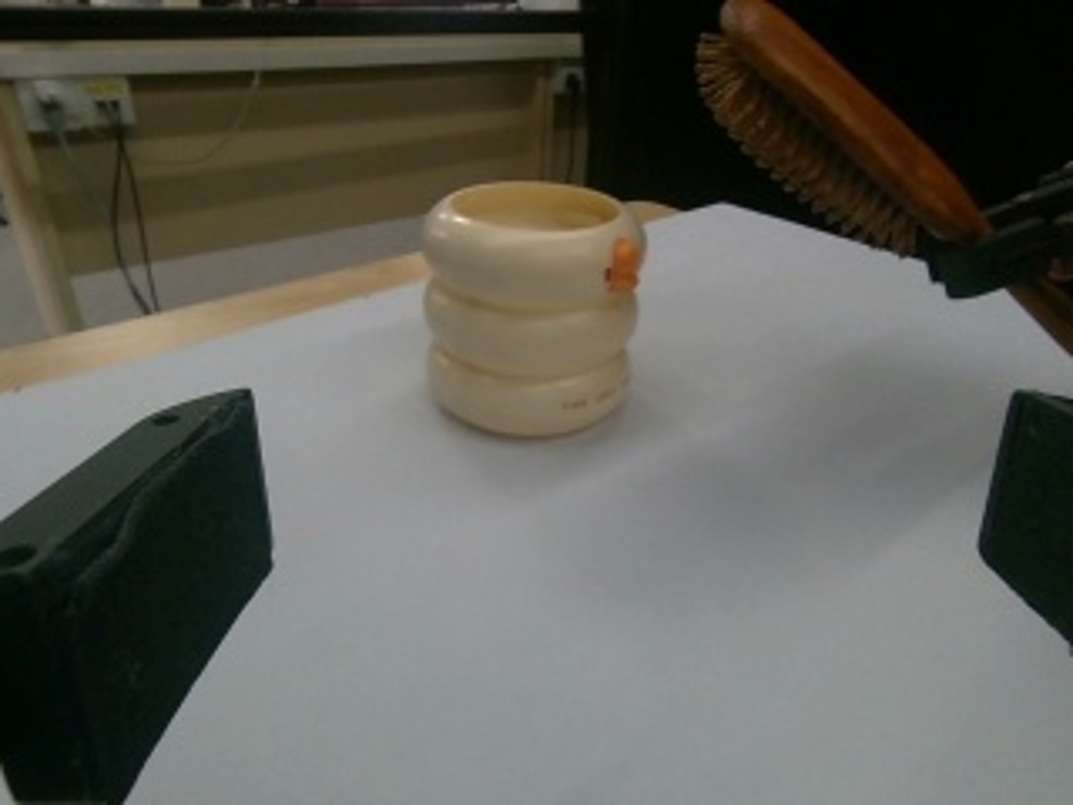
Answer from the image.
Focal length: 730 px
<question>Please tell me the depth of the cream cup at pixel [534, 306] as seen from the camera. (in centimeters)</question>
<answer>Its depth is about 31 centimeters.</answer>
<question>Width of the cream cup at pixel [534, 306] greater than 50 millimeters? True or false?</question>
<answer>True</answer>
